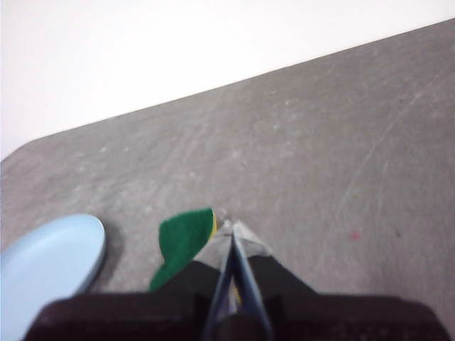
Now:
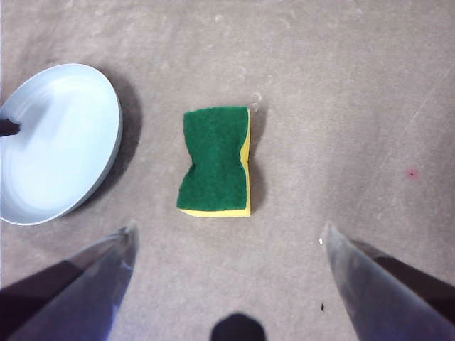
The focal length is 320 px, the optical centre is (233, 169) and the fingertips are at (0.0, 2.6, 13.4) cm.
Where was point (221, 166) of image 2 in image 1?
[190, 252]
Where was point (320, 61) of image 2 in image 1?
[268, 182]
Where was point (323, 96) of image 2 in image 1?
[272, 201]
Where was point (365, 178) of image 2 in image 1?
[317, 248]
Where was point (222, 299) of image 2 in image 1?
out of view
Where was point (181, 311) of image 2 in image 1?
out of view
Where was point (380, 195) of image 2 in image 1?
[333, 257]
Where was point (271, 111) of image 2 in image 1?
[235, 219]
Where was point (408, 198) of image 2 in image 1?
[357, 254]
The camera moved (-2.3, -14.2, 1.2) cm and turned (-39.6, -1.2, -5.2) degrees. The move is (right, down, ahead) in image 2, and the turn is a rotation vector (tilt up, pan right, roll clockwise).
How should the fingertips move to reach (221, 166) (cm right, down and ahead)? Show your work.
In image 1: (190, 252)
Lens distortion: small
With the camera's turn undone = (190, 252) rotated by (39.6, 1.2, 5.2) degrees = (197, 15)
Disparity in y = 15 - 166 = -151 px
Pixels from centre = 15 - 169 = -154 px
Depth = (focal length * move down - pixels from centre * move ahead) / disparity = (320 * (-14.2) - (-154) * 1.2) / (-151) = (-4544 - (-184.8)) / (-151) = -4359.2 / (-151) = 28.9 cm
Right of the camera = (x - centre x) * depth / focal length = (221 - 233) * 28.9 / 320 = -1.1 cm
Down from the camera = (y - centre y) * depth / focal length = (166 - 169) * 28.9 / 320 = -0.3 cm
Offset = (right, down, depth) - fingertips = (-1.1, -0.3, 28.9) - (0.0, 2.6, 13.4) = (-1.1, -2.9, 15.5) cm
Between the fingers? no
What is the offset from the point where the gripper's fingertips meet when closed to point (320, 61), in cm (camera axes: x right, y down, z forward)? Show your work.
In image 1: (268, 182)
Lens distortion: small
With the camera's turn undone = (268, 182) rotated by (39.6, 1.2, 5.2) degrees = (295, -70)
Disparity in y = -70 - 61 = -131 px
Pixels from centre = -70 - 169 = -239 px
Depth = (focal length * move down - pixels from centre * move ahead) / disparity = (320 * (-14.2) - (-239) * 1.2) / (-131) = (-4544 - (-286.8)) / (-131) = -4257.2 / (-131) = 32.5 cm
Right of the camera = (x - centre x) * depth / focal length = (320 - 233) * 32.5 / 320 = 8.8 cm
Down from the camera = (y - centre y) * depth / focal length = (61 - 169) * 32.5 / 320 = -11.0 cm
Offset = (right, down, depth) - fingertips = (8.8, -11.0, 32.5) - (0.0, 2.6, 13.4) = (8.8, -13.6, 19.1) cm
Between the fingers? no
